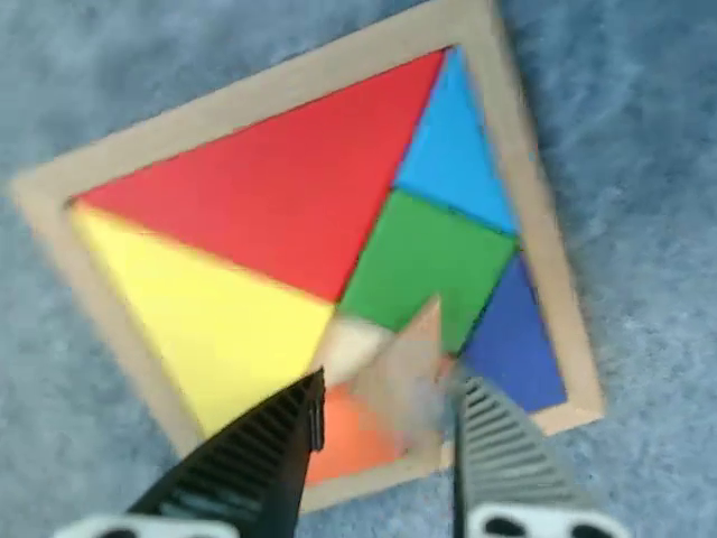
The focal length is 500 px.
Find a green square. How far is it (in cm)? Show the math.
Position in the image: (424, 251)
Edge pixels: (365, 247), (486, 300)
Size in pixels = sqrt((486 - 365)^2 + (300 - 247)^2) = 132 px
Physical size ≈ 3.5 cm
Depth = focal length * physical size / size in pixels = 500 * 3.5 / 132 = 13.3 cm
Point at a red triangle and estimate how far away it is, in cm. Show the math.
Position in the image: (280, 196)
Edge pixels: (261, 122), (331, 299)
Size in pixels = sqrt((331 - 261)^2 + (299 - 122)^2) = 190 px
Physical size ≈ 4.7 cm
Depth = focal length * physical size / size in pixels = 500 * 4.7 / 190 = 12.4 cm
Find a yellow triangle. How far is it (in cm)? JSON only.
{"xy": [232, 333], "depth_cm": 13.7}
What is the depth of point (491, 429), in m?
0.093
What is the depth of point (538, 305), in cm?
13.5
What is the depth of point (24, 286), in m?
0.140
